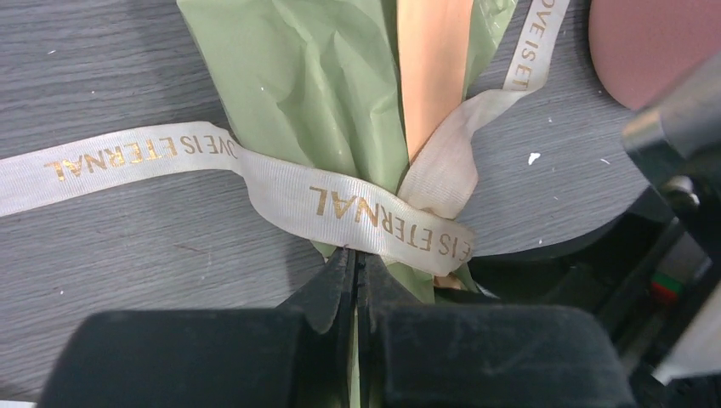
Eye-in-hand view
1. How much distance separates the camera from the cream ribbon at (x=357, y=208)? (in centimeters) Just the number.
13.5
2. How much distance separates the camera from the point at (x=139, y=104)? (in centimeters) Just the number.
17.9
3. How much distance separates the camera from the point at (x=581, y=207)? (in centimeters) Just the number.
27.2
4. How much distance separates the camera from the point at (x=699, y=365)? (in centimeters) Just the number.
9.8
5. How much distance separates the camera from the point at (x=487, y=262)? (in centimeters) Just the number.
19.7
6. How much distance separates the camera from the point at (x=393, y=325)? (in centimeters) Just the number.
3.3
